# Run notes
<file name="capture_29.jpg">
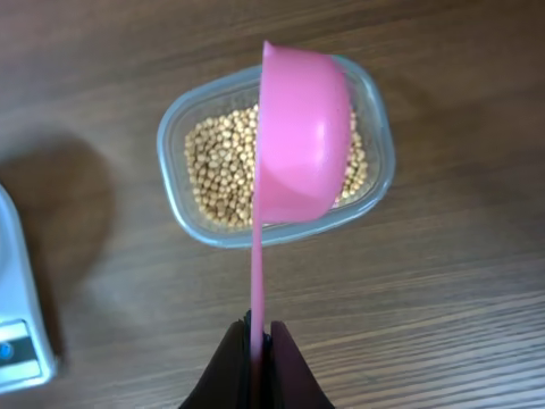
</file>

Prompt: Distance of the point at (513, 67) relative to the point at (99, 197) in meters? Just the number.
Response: 0.383

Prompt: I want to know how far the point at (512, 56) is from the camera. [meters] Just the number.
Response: 0.320

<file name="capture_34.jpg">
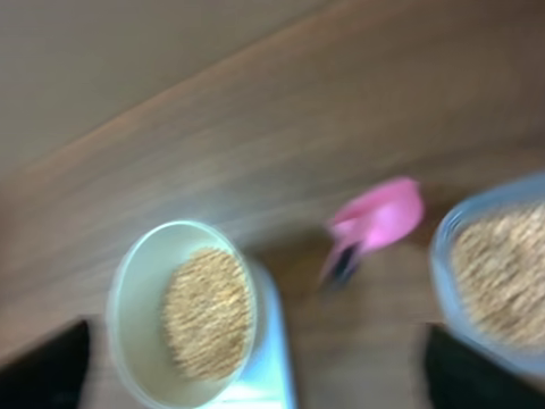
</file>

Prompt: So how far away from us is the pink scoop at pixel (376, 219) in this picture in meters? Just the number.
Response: 0.330

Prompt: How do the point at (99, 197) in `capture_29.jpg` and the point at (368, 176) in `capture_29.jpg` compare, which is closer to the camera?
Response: point at (368, 176) in `capture_29.jpg`

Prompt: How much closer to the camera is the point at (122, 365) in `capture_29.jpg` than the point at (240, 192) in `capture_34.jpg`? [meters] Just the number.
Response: 0.119

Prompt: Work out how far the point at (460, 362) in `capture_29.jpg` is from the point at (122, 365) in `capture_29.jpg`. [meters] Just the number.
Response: 0.297

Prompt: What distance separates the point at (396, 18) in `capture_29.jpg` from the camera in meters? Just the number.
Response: 0.325

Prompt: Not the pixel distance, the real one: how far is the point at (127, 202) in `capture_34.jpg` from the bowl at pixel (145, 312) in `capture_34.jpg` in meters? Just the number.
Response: 0.205

